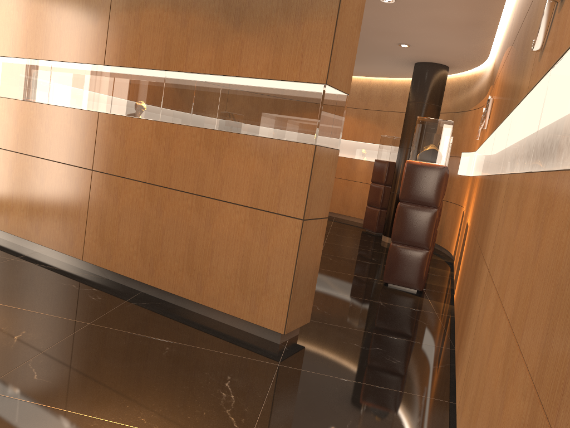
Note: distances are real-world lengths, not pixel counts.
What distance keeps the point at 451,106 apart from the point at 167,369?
8.21 m

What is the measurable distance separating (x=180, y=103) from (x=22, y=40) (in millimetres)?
2143

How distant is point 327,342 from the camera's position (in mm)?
3763

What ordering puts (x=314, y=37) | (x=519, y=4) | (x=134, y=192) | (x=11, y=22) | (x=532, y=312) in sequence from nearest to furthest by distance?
1. (x=532, y=312)
2. (x=314, y=37)
3. (x=134, y=192)
4. (x=519, y=4)
5. (x=11, y=22)

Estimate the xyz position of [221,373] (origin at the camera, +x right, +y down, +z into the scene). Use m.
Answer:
(-0.39, 0.96, 2.99)

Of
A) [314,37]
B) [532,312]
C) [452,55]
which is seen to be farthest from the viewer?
[452,55]

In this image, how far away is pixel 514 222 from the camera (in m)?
2.01

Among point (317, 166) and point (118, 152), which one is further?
point (118, 152)

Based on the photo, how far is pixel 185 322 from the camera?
369 centimetres

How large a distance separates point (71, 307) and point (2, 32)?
3.13 meters

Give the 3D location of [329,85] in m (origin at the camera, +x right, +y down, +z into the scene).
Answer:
(0.30, -0.86, 3.31)

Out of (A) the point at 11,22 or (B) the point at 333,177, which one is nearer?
(B) the point at 333,177

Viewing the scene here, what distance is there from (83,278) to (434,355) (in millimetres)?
3010

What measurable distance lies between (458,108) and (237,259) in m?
7.04

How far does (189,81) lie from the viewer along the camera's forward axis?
384 centimetres

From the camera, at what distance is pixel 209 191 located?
377 cm

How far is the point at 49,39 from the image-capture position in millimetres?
4619

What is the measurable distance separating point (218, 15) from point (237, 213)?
1.47 metres

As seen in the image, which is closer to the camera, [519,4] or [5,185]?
[519,4]

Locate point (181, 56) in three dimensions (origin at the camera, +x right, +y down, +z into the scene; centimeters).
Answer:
(-81, -123, 386)

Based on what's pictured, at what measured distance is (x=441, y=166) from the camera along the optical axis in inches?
219

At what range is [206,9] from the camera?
12.2 feet

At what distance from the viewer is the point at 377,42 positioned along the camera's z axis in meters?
7.93
